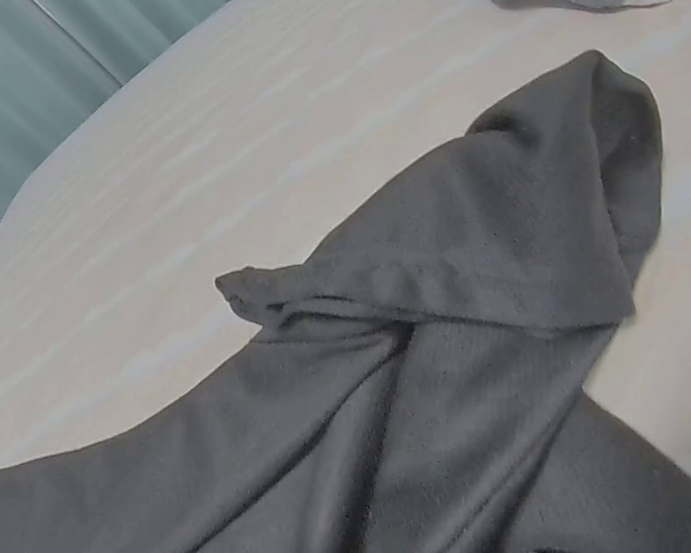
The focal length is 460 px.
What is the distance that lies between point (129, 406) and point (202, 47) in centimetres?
70.0

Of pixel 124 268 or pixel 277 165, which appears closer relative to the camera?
pixel 277 165

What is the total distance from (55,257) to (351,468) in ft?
1.494

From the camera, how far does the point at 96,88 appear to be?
4.384ft

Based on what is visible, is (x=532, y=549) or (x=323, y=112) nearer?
(x=532, y=549)

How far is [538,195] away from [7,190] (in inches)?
77.26

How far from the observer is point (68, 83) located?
4.269ft

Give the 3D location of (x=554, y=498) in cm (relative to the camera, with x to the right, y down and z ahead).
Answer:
(5.2, 5.2, 9.8)

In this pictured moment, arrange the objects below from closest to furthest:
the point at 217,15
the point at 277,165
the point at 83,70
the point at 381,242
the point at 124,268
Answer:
the point at 381,242 → the point at 277,165 → the point at 124,268 → the point at 217,15 → the point at 83,70

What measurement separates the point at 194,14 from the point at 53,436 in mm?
1390

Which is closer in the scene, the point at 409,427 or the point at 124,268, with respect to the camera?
the point at 409,427

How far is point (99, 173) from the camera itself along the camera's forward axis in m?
0.560

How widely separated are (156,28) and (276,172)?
1321 mm

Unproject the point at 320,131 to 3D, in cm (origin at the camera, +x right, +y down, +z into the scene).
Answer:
(-1.4, -8.9, 27.8)

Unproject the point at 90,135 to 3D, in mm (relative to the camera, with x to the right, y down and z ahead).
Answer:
(-531, -314, 870)

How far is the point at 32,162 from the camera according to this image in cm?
145.0

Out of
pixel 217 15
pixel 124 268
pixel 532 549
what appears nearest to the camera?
pixel 532 549

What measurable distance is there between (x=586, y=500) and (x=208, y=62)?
0.675 m

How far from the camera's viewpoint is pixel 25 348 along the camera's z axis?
0.342 meters

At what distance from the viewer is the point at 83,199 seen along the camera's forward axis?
53.0 centimetres

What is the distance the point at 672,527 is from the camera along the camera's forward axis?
7.9 centimetres

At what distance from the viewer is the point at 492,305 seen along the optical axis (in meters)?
0.122

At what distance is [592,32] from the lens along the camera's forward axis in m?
0.210
